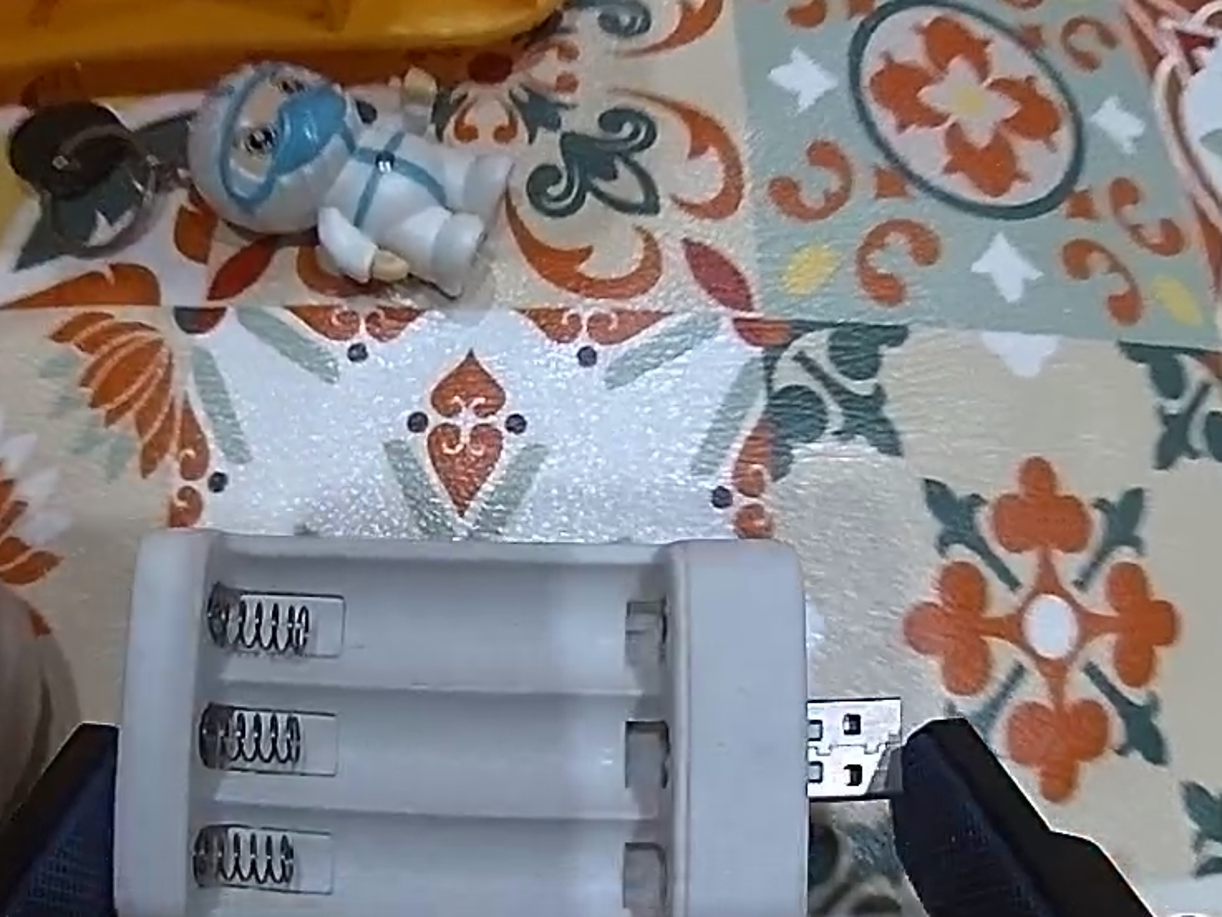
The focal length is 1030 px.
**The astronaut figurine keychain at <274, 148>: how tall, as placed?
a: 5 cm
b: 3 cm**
b: 3 cm

